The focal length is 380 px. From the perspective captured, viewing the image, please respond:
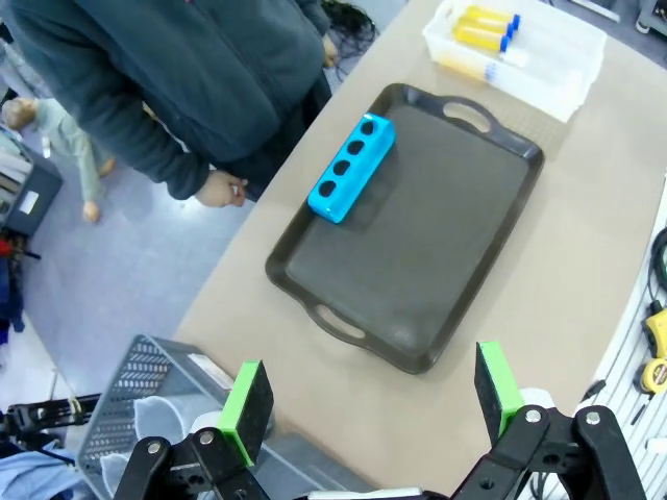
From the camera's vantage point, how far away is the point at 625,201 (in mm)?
476

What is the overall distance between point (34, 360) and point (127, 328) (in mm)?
953

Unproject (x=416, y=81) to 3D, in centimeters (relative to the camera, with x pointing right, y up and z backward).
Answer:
(14.2, 31.0, -61.5)

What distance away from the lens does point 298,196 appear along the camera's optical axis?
0.611 m

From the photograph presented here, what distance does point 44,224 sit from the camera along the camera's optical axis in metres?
2.121

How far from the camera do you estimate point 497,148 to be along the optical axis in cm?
54.7

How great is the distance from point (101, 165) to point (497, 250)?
7.462ft

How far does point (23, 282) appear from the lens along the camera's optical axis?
6.683 ft

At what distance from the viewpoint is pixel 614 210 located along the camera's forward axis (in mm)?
479

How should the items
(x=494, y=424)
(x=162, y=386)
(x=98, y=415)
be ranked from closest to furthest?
(x=494, y=424) < (x=98, y=415) < (x=162, y=386)

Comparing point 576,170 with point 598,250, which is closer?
point 598,250

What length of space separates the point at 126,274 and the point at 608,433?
6.774 ft

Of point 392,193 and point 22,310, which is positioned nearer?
point 392,193

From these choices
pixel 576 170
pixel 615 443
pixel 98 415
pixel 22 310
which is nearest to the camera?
pixel 615 443

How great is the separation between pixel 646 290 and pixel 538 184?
1.066 ft

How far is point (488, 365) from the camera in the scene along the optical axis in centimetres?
11.4

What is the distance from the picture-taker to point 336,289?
556mm

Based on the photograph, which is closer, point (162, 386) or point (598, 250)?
point (598, 250)

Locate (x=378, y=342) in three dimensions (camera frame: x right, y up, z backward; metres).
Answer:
(0.059, -0.120, -0.516)

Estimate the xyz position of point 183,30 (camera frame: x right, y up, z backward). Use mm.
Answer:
(-219, 325, -447)

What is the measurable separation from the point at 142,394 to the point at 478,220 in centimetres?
60.5

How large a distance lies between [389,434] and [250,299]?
296mm

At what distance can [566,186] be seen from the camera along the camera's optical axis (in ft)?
1.668
